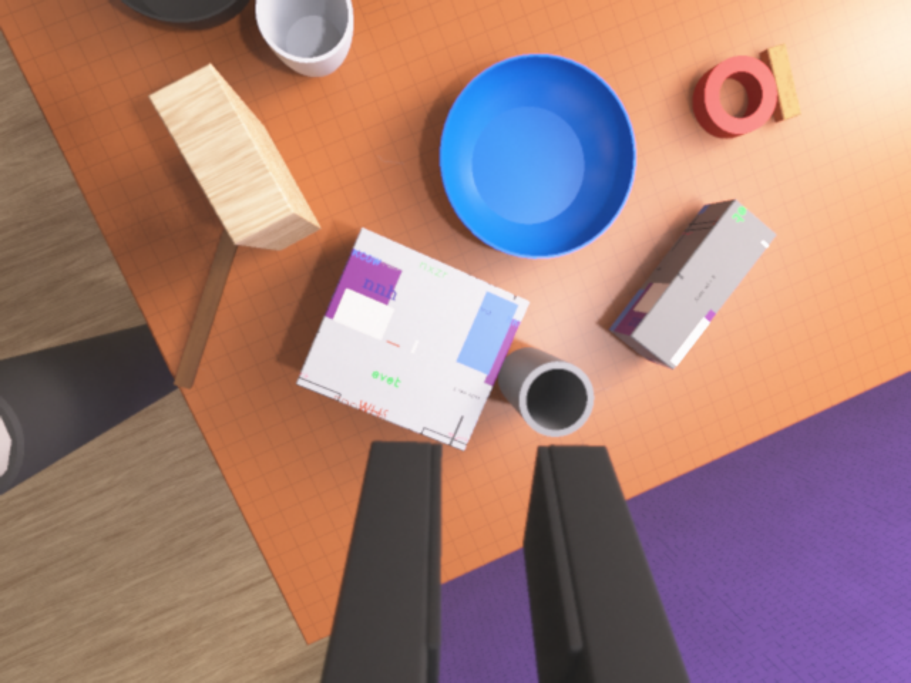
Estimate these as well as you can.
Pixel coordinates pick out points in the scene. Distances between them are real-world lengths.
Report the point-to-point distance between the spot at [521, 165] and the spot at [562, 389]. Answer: 159 mm
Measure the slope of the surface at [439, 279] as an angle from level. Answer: 0°
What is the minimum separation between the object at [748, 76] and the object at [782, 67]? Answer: 5 mm
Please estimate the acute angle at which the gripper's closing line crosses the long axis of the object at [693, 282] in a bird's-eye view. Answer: 54°
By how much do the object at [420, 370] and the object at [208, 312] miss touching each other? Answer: 70 mm
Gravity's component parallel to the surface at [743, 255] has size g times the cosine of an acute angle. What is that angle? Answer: 90°
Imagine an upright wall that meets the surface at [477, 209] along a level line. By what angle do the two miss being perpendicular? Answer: 35°
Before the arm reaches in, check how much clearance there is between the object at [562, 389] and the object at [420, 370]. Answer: 12 mm
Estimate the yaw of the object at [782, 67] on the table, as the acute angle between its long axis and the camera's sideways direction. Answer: 73°
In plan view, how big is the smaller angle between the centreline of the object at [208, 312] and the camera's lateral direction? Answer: 70°
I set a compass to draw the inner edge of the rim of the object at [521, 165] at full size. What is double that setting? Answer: 127 mm
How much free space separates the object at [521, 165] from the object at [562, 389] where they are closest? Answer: 63 mm
